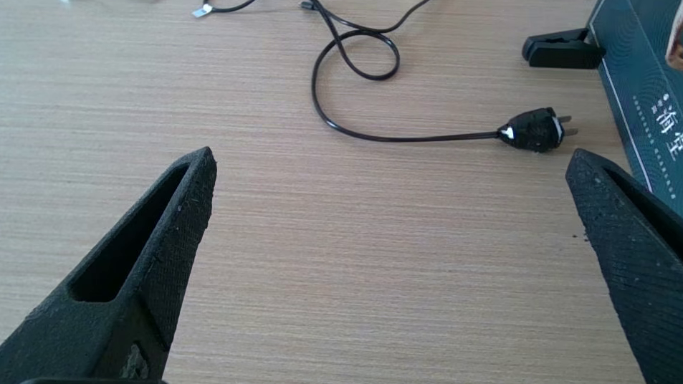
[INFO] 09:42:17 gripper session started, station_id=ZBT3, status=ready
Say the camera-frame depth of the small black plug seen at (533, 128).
32.9 centimetres
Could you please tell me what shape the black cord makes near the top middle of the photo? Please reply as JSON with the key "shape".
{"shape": "loop"}
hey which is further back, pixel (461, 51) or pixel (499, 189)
pixel (461, 51)
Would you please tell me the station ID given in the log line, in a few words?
The station ID is ZBT3
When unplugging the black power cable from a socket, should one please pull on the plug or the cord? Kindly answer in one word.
Plug
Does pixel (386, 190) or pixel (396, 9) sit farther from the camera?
pixel (396, 9)
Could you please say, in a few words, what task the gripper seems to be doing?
Possibly reaching for something on the tabletop
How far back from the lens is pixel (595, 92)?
37.4 centimetres
